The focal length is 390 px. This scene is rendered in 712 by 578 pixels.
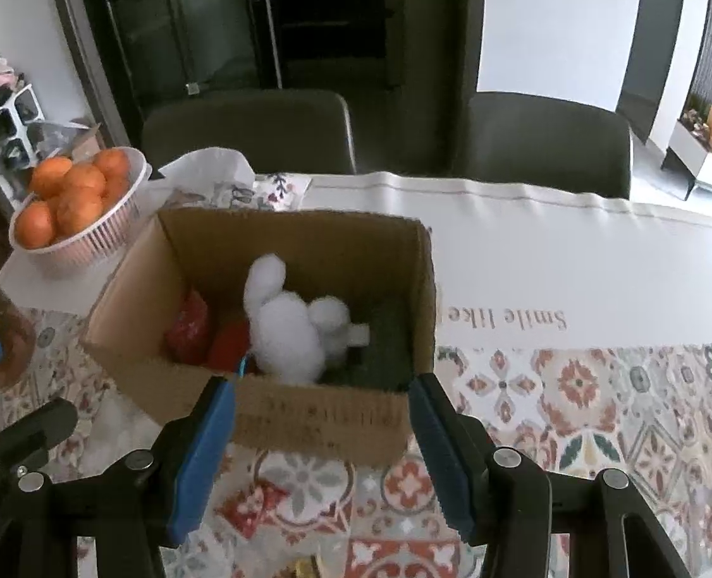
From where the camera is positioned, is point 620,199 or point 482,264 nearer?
point 482,264

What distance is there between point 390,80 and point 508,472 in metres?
1.63

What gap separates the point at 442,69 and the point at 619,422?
4.745 ft

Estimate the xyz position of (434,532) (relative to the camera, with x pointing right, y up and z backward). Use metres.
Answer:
(0.070, -0.202, -0.275)

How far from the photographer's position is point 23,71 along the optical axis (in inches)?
41.23

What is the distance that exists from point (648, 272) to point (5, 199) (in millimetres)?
2376

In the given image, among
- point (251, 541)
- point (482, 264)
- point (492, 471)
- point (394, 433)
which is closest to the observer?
point (492, 471)

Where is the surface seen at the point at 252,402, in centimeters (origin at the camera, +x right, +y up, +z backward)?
(-6.2, -6.9, -22.3)

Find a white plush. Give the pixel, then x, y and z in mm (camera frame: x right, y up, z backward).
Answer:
[292,334], at (-50, -36, -304)

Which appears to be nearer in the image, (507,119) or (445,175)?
(507,119)

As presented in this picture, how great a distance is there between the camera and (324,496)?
0.30 metres

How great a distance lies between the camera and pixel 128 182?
0.53 metres

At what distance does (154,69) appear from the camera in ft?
4.16

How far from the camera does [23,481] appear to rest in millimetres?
56

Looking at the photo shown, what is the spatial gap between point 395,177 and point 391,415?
438 millimetres

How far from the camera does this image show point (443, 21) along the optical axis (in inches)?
46.98

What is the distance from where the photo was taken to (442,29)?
1221 mm

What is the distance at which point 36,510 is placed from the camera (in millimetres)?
50
